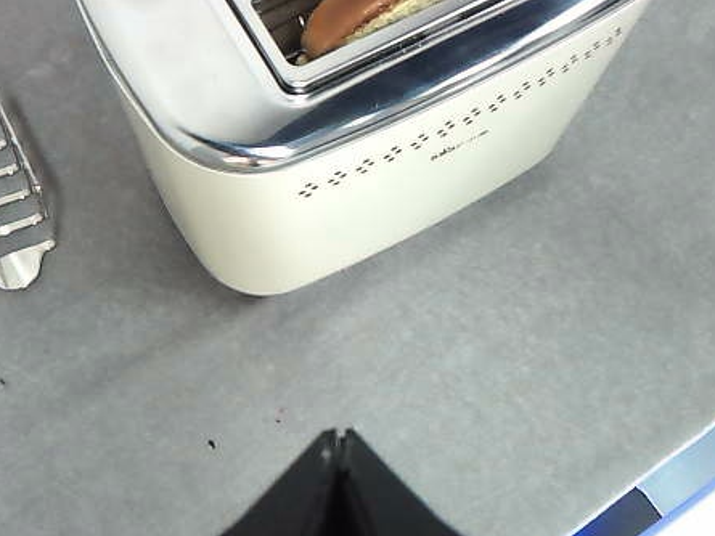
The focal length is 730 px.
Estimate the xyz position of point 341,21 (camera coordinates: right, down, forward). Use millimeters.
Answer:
(-6, -97, 293)

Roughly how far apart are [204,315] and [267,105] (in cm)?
19.1

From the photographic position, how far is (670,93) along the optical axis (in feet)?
1.67

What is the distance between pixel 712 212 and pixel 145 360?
0.37 m

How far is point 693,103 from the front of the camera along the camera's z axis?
0.51 metres

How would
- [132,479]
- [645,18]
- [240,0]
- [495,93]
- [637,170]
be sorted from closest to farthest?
[240,0]
[495,93]
[132,479]
[637,170]
[645,18]

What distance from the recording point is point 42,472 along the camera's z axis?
0.40 metres

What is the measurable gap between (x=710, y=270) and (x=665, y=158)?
0.08 metres

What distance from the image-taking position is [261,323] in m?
0.43

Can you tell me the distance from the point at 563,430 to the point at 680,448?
69 mm

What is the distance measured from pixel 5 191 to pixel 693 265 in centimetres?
43.1

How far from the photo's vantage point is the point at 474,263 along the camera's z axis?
45.6cm

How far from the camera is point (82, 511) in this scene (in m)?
0.39

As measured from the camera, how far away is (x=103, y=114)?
476 millimetres

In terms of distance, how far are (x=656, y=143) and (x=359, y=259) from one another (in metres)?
0.22

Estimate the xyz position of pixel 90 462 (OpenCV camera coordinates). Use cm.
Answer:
(-14.8, 10.9, 39.9)

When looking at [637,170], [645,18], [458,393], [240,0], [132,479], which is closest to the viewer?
[240,0]

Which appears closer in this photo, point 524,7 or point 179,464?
point 524,7

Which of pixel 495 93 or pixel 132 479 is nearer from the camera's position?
pixel 495 93

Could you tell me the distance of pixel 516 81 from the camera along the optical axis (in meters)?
0.32

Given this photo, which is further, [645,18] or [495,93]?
[645,18]

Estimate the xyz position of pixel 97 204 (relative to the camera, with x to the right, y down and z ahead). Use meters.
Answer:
(-0.162, -0.039, 0.454)

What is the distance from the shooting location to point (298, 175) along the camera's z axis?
0.938 ft
